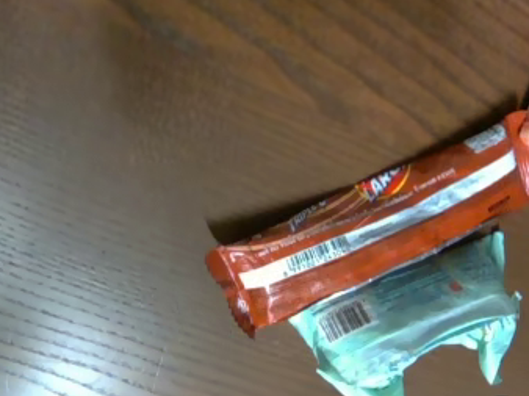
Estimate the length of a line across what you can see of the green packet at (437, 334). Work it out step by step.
Actual size ≈ 10.3 cm
Edges: (328, 381), (520, 299)
Size in the image = √((520 − 328)² + (381 − 299)²) = 209 px
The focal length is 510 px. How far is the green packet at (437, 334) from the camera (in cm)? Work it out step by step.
Depth = focal length × actual size ÷ size in the image = 510 × 10.3 ÷ 209 = 25.1 cm
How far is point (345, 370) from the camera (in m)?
0.243
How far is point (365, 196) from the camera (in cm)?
25.0
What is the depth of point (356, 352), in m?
0.242
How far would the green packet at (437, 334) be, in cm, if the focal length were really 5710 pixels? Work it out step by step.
Depth = focal length × actual size ÷ size in the image = 5710 × 10.3 ÷ 209 = 281.4 cm
